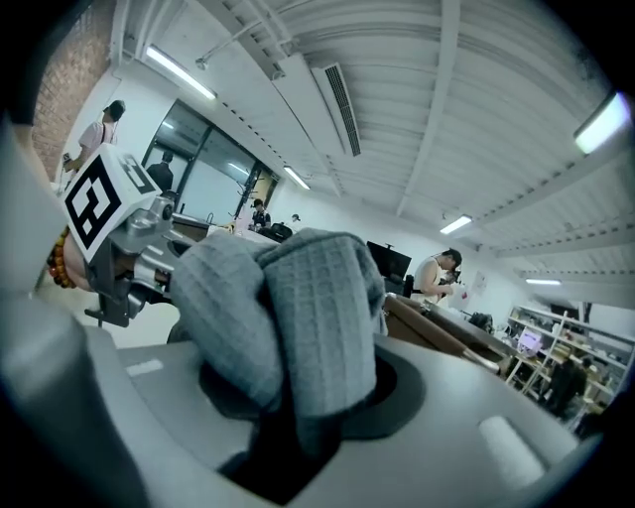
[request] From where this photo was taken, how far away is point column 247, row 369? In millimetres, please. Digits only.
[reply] 53
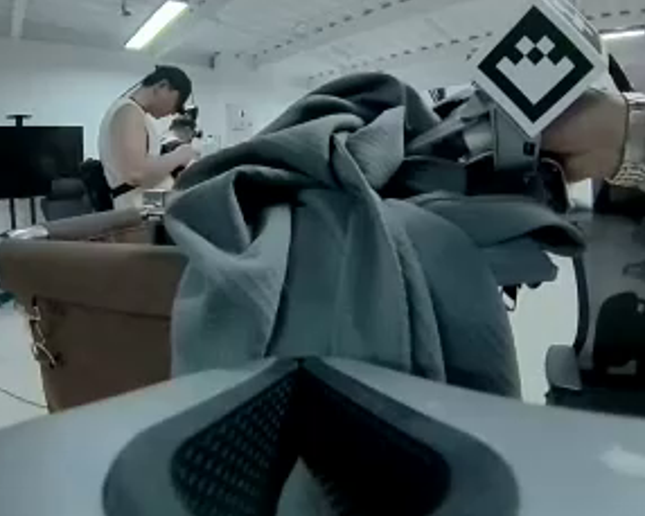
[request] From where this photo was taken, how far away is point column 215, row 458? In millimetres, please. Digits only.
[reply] 75
